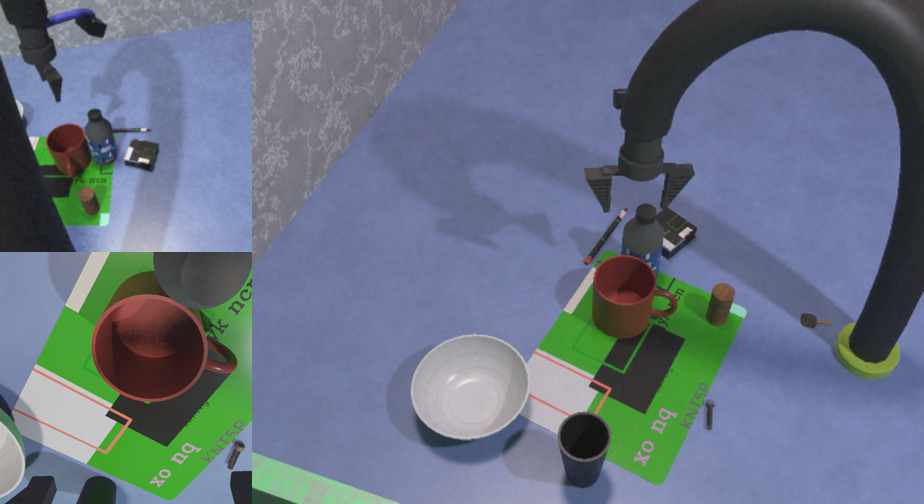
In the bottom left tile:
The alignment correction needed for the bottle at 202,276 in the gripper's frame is 2.8 cm right and 6.6 cm up.
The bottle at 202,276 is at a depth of 15.6 cm.
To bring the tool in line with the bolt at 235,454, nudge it right.
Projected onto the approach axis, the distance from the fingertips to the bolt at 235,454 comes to 22.6 cm.
